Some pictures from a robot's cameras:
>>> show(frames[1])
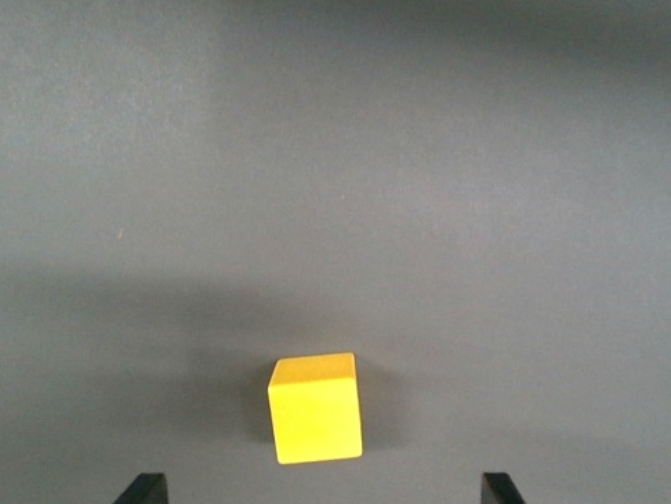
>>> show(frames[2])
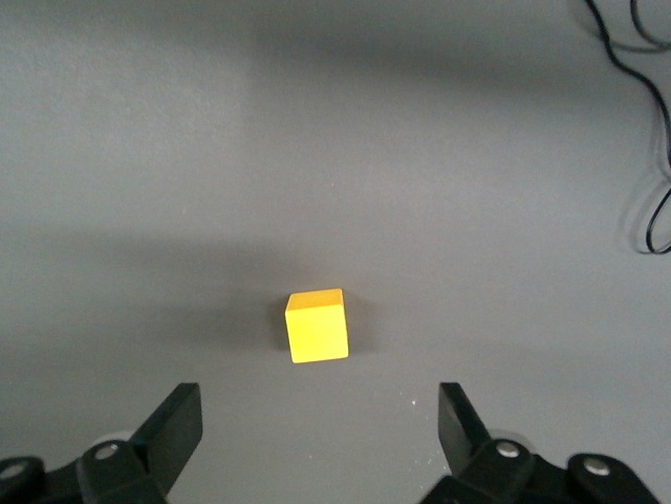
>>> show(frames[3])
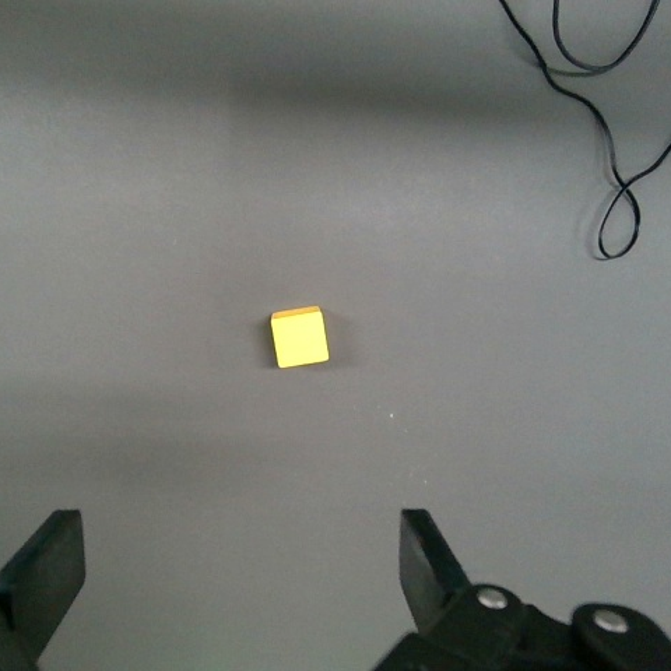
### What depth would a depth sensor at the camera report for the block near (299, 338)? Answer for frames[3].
53.1 centimeters.

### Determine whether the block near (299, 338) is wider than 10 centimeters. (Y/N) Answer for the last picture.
N.

